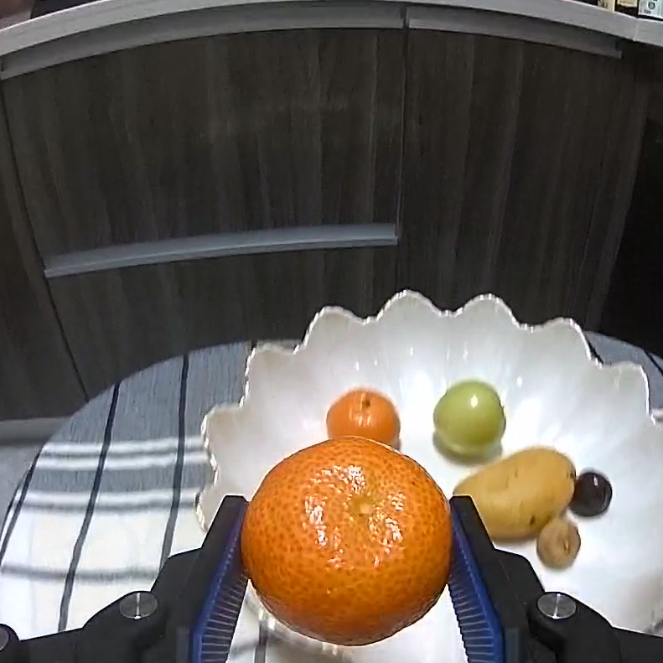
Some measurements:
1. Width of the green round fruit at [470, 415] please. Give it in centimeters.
4.5
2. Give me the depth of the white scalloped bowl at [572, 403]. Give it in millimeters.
341
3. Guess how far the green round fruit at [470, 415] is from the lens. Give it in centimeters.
31.7
